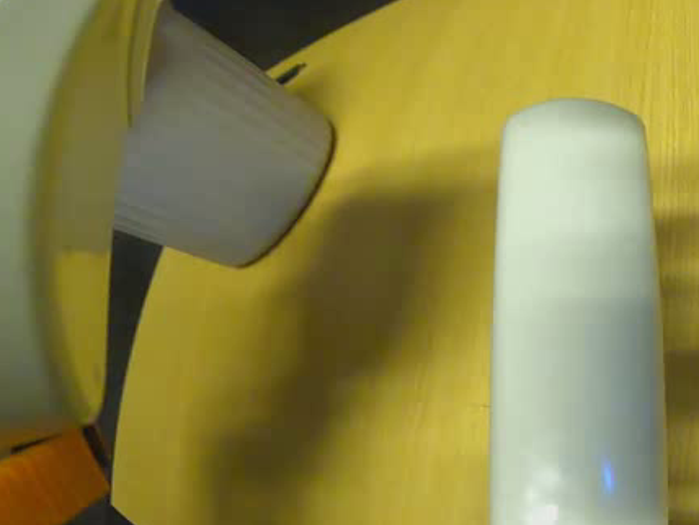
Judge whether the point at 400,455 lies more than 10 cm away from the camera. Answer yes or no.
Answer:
Yes.
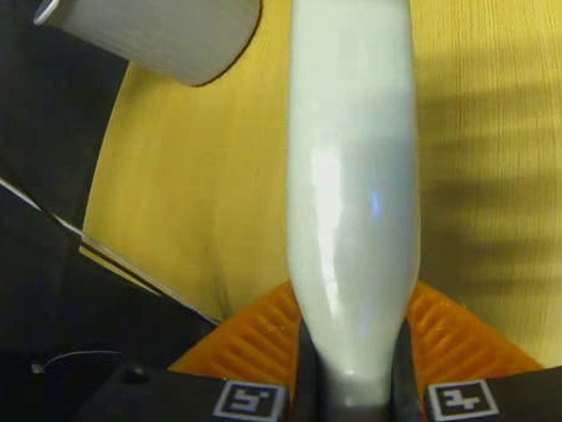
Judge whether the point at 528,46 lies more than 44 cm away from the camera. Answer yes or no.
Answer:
No.
